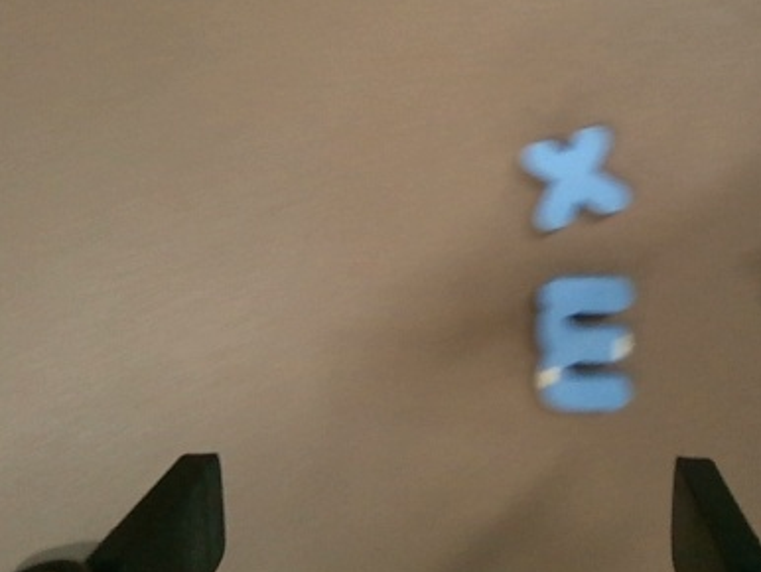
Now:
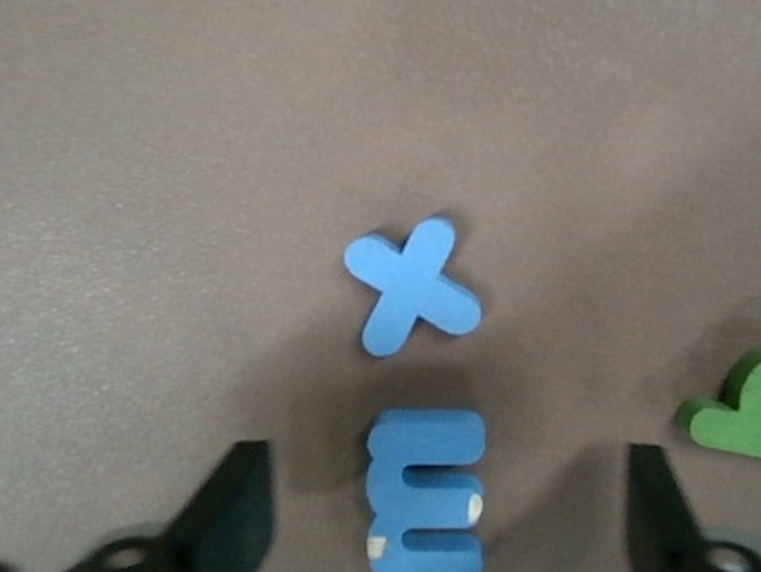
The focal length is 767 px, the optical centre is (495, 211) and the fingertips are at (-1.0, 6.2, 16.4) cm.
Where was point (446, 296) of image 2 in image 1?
[601, 185]
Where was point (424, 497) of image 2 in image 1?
[583, 339]
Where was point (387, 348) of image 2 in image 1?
[552, 226]
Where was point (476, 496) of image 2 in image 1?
[623, 337]
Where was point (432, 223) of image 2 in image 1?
[591, 130]
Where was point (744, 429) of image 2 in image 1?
out of view
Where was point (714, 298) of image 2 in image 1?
out of view
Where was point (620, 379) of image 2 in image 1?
[729, 251]
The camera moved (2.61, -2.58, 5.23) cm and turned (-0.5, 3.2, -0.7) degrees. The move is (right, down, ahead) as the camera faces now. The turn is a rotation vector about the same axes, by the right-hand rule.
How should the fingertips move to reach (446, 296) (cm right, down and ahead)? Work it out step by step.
Match in image 1: (601, 185)
Lens distortion: small
With the camera's turn undone = (601, 185) rotated by (0.5, -3.2, 0.7) degrees = (558, 180)
Parallax in y = 180 - 296 = -116 px
Pixels from centre = 180 - 211 = -31 px
Depth = (focal length * move down - pixels from centre * move ahead) / parallax = (767 * (-2.58) - (-31) * 5.23) / (-116) = (-1978.86 - (-162.13)) / (-116) = -1816.73 / (-116) = 15.7 cm
Right of the camera = (x - centre x) * depth / focal length = (446 - 495) * 15.7 / 767 = -1.0 cm
Down from the camera = (y - centre y) * depth / focal length = (296 - 211) * 15.7 / 767 = 1.7 cm
From the fingertips = (right, down, depth) - fingertips = (-1.0, 1.7, 15.7) - (-1.0, 6.2, 16.4) = (0.0, -4.5, -0.7) cm
Between the fingers? no
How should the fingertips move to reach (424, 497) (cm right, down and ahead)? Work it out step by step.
Match in image 1: (583, 339)
Lens distortion: small
With the camera's turn undone = (583, 339) rotated by (0.5, -3.2, 0.7) degrees = (538, 332)
Parallax in y = 332 - 497 = -165 px
Pixels from centre = 332 - 211 = 121 px
Depth = (focal length * move down - pixels from centre * move ahead) / parallax = (767 * (-2.58) - 121 * 5.23) / (-165) = (-1978.86 - 632.83) / (-165) = -2611.69 / (-165) = 15.8 cm
Right of the camera = (x - centre x) * depth / focal length = (424 - 495) * 15.8 / 767 = -1.5 cm
Down from the camera = (y - centre y) * depth / focal length = (497 - 211) * 15.8 / 767 = 5.9 cm
From the fingertips = (right, down, depth) - fingertips = (-1.5, 5.9, 15.8) - (-1.0, 6.2, 16.4) = (-0.5, -0.3, -0.6) cm
Between the fingers? yes
